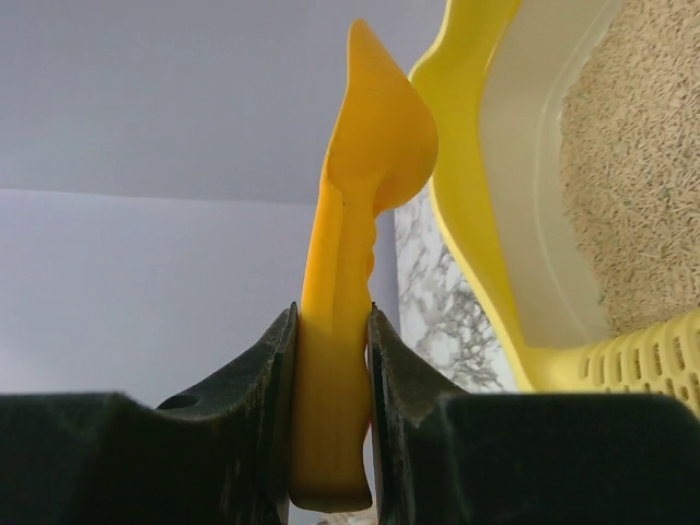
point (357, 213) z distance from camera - 6 in
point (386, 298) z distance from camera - 37 in
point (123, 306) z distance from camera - 33 in
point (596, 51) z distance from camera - 14 in
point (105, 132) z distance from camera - 29 in
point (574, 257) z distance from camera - 14 in
